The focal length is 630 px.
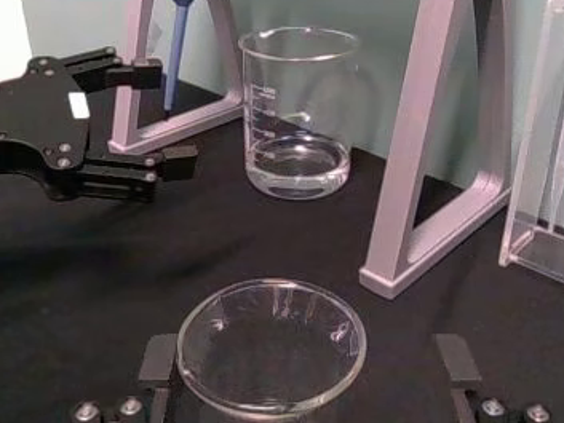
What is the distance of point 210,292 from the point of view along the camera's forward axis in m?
0.400

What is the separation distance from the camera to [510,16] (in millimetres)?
389

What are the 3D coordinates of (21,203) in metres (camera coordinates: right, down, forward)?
(-0.204, -0.007, 0.492)

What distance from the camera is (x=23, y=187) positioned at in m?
0.514

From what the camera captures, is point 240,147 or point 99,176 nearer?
point 99,176

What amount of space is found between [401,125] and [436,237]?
0.099m

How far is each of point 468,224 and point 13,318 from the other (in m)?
0.304

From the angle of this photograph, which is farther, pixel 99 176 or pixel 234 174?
pixel 234 174

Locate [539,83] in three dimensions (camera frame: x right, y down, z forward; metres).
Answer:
(0.150, -0.074, 0.361)

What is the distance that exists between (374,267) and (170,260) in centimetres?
13.6

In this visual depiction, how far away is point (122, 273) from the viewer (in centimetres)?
41.6

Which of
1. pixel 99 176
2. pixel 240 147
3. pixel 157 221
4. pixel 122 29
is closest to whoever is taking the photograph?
pixel 99 176

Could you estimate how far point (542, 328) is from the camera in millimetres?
374

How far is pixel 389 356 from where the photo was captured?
355mm

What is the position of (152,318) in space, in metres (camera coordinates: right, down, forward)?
(-0.077, 0.063, 0.380)

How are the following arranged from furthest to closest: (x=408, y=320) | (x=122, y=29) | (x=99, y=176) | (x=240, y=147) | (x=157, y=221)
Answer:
(x=122, y=29) → (x=240, y=147) → (x=157, y=221) → (x=408, y=320) → (x=99, y=176)

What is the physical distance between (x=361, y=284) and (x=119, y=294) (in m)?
0.153

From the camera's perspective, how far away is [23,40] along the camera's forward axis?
1.008 m

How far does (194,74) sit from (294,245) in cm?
34.8

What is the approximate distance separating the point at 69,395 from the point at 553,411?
0.802ft

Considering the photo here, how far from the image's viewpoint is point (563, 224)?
18.38 inches

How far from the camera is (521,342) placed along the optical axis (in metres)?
0.364

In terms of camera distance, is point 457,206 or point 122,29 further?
point 122,29
